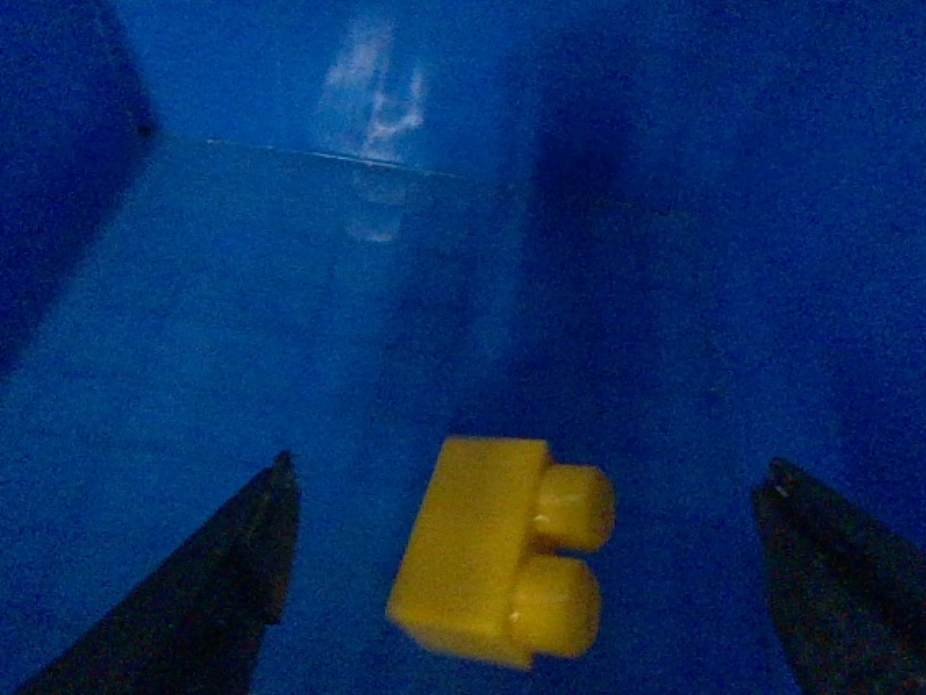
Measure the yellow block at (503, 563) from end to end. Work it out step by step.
True size ≈ 7.0 cm
Opposite edges: (483, 661), (529, 440)
Size in the image = sqrt((529 - 483)^2 + (661 - 440)^2) = 226 px
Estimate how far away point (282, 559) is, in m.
0.090
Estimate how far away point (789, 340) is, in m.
0.264
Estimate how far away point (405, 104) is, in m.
0.322
